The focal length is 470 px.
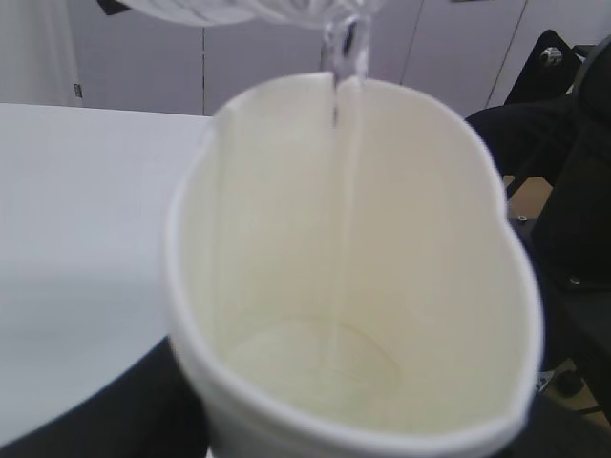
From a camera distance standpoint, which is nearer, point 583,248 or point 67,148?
point 583,248

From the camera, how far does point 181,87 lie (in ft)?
5.049

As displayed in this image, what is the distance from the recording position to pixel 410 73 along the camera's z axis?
5.421 ft

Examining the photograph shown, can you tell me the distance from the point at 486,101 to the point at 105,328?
176.5cm

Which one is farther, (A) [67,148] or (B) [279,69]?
(B) [279,69]

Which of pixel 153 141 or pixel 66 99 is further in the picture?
pixel 66 99

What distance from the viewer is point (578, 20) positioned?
1.628 meters

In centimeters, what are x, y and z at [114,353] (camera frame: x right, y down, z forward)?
(-11.1, 8.1, 27.4)

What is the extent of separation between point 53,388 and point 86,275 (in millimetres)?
87

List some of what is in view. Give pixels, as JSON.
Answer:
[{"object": "cup", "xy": [383, 285]}, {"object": "stream", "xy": [336, 85]}]

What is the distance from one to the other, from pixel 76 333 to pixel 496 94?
5.824 ft

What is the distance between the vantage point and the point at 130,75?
58.09 inches

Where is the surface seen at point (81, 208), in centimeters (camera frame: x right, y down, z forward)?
(-17.8, -0.4, 37.7)

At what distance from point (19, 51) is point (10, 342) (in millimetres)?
1031

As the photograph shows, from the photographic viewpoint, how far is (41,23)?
117.2cm

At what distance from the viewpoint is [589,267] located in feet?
1.029

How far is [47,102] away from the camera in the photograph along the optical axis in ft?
4.066

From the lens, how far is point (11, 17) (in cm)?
101.3
